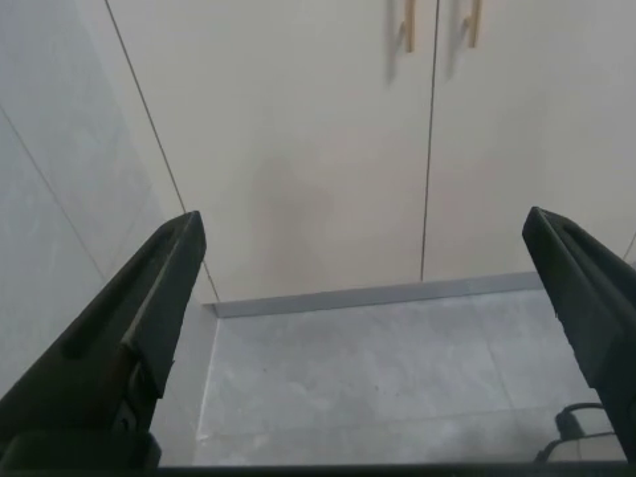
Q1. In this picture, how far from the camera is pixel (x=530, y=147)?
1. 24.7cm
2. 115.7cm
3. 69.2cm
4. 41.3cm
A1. 3.

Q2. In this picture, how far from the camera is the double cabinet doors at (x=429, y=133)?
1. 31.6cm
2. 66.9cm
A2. 2.

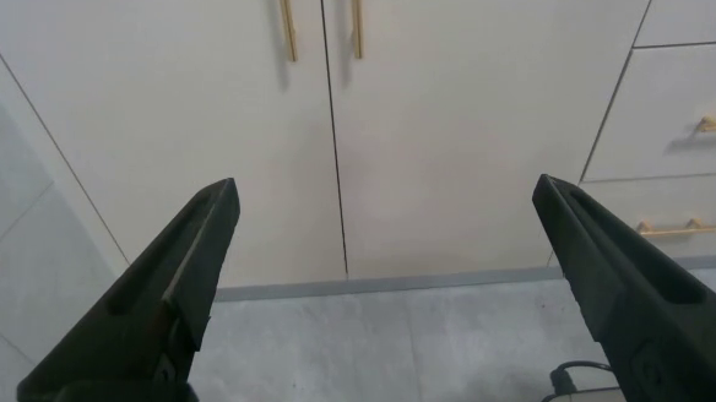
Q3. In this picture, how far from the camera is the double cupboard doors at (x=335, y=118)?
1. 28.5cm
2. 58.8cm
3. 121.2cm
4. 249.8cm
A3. 2.

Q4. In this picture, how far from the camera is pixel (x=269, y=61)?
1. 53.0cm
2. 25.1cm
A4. 1.

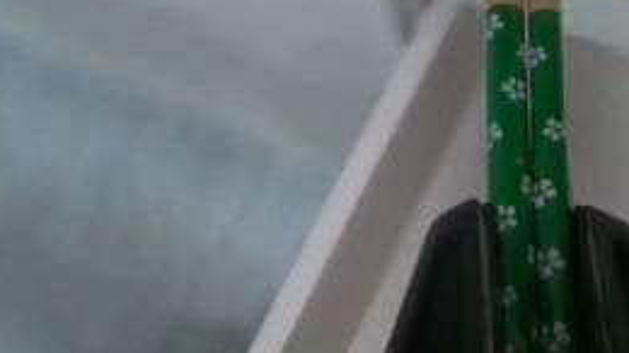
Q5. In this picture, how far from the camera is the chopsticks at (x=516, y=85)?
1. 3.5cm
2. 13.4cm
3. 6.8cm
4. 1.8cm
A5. 2.

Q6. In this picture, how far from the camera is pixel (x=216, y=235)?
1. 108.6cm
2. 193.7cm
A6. 1.

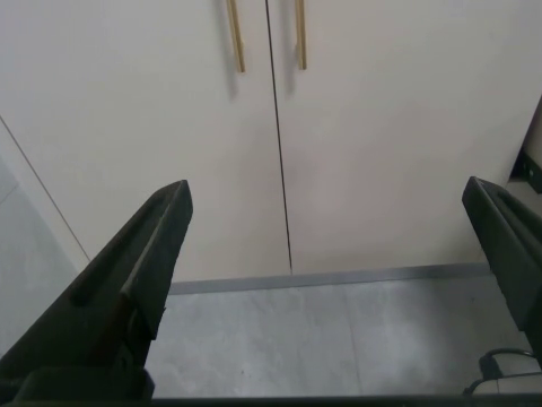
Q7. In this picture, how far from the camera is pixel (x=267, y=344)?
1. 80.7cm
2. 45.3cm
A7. 1.

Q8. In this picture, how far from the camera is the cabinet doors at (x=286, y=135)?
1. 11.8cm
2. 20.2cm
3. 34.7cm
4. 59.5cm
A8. 4.

